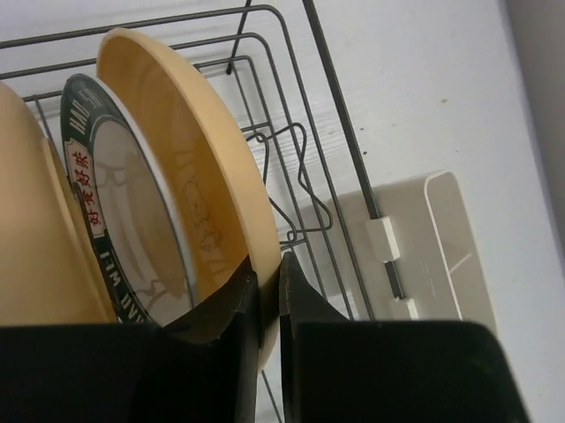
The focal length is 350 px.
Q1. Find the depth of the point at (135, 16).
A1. Approx. 0.293m.

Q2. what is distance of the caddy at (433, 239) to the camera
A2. Approx. 0.196m.

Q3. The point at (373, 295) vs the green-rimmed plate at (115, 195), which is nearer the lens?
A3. The green-rimmed plate at (115, 195).

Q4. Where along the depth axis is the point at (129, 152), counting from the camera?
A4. Approx. 0.170m.

